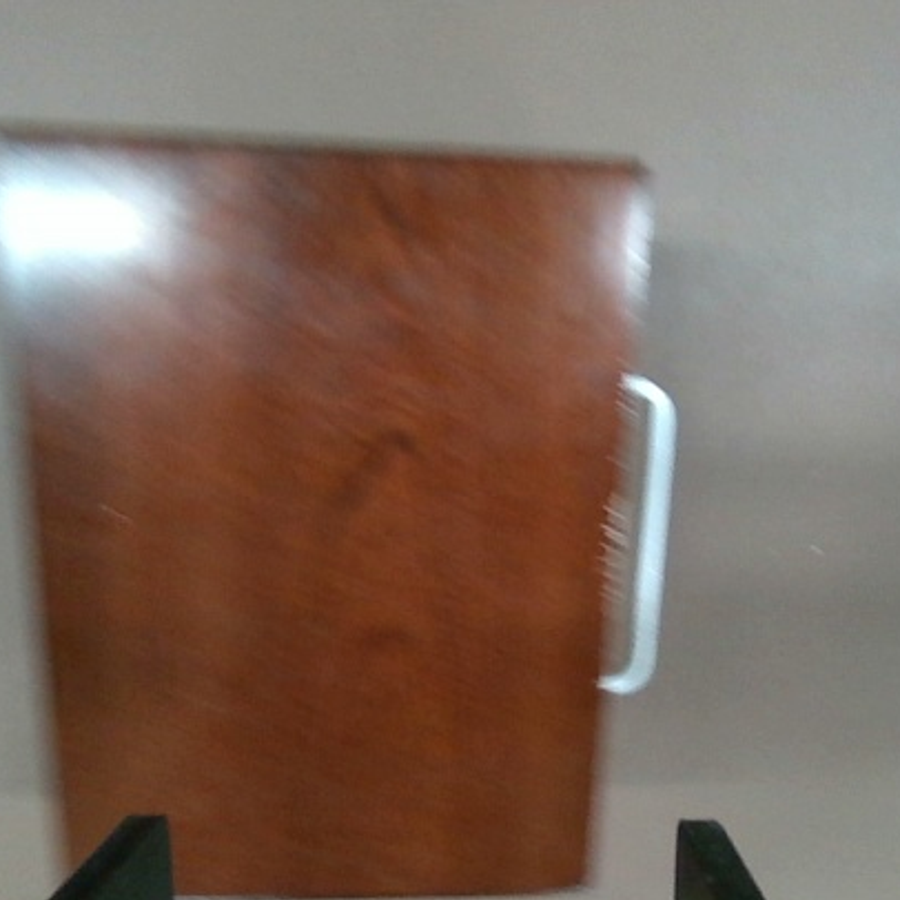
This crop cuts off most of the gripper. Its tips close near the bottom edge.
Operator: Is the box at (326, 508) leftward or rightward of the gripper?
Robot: left
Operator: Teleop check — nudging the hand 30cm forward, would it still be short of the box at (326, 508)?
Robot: no
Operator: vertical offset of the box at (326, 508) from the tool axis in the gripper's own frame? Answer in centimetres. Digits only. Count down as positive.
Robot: -5.8
